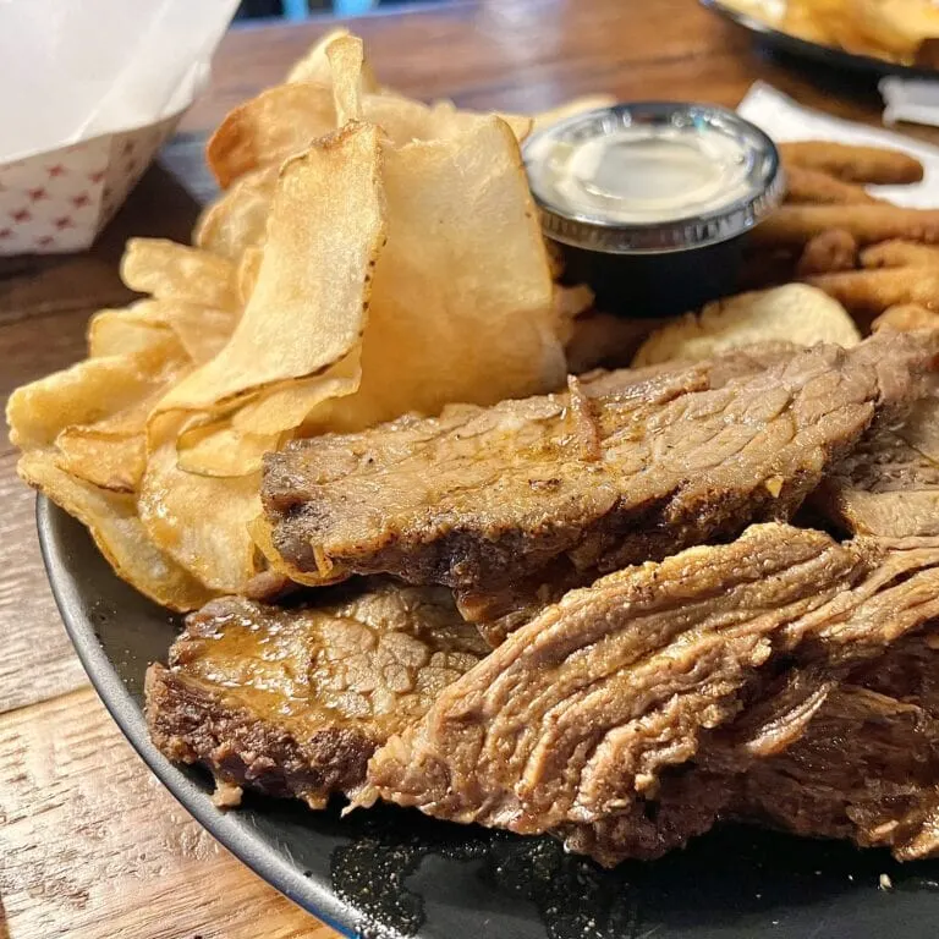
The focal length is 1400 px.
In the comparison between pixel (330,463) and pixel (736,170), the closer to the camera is pixel (330,463).
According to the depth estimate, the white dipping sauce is 0.350 metres from the camera.
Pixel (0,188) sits 0.389 metres from the camera.
